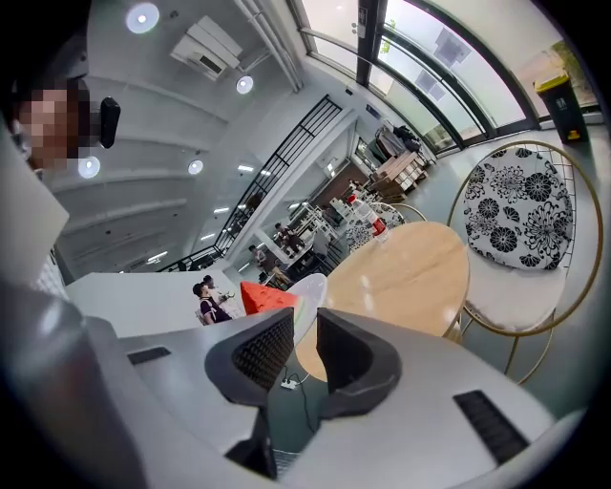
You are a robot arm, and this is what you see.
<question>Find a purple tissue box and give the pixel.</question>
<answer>not in frame</answer>
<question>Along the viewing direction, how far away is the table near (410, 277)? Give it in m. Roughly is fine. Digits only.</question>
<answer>0.3</answer>
